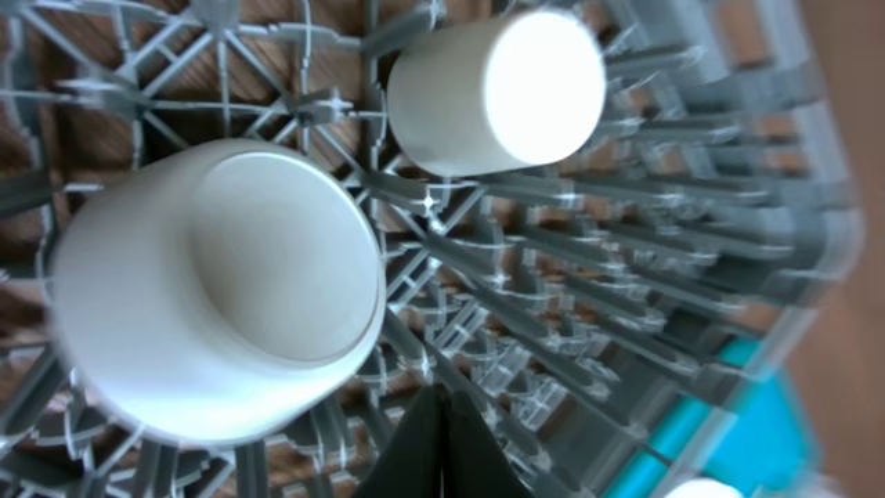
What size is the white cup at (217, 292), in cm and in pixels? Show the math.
Actual size ≈ 10.2 cm
Edges: (143, 171), (293, 417)
Size in the image = √((293 - 143)² + (417 - 171)²) = 288 px
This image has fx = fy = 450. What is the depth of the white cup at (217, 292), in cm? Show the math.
Distance = focal length · actual size / size in the image = 450 · 10.2 / 288 = 15.9 cm
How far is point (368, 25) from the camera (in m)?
0.235
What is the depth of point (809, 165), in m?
0.299
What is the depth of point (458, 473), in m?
0.062
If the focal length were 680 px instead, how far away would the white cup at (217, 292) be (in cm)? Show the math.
Distance = focal length · actual size / size in the image = 680 · 10.2 / 288 = 24.1 cm
